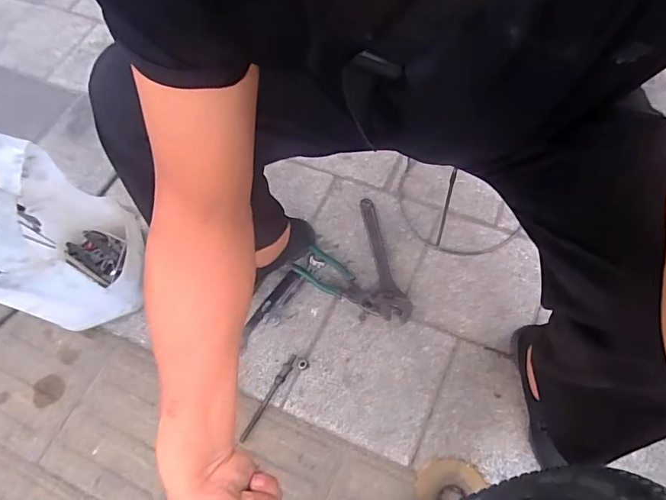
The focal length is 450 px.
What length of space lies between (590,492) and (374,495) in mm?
390

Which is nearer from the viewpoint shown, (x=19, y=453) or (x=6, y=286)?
(x=6, y=286)

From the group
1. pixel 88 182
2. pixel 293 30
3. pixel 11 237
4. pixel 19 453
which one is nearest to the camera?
pixel 293 30

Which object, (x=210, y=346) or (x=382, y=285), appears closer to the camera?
(x=210, y=346)

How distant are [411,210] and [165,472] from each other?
69.4cm

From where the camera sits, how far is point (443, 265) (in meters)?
0.879

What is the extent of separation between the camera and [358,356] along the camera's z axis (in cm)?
83.1

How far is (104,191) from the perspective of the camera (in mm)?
1112

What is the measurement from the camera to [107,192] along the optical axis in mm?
1102

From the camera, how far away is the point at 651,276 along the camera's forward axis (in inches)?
13.08

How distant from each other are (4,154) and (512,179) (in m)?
0.752

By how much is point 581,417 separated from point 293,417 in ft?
1.566

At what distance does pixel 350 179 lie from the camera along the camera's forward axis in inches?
40.08

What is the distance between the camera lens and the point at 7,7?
149.1 centimetres

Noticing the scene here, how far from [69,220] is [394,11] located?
2.953 ft

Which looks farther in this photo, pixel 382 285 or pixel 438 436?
pixel 382 285

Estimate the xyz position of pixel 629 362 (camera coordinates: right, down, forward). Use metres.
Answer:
(0.245, 0.093, 0.338)

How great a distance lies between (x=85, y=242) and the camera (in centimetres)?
103.2

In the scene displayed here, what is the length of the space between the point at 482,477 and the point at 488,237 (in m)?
0.452

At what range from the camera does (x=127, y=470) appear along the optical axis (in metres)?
0.810

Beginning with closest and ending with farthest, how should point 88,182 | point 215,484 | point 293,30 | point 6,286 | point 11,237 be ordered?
point 293,30
point 215,484
point 11,237
point 6,286
point 88,182

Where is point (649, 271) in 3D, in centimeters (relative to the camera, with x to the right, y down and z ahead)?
(25.8, 1.7, 33.6)

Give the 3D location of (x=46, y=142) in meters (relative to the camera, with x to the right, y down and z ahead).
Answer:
(-0.680, -0.256, 1.182)
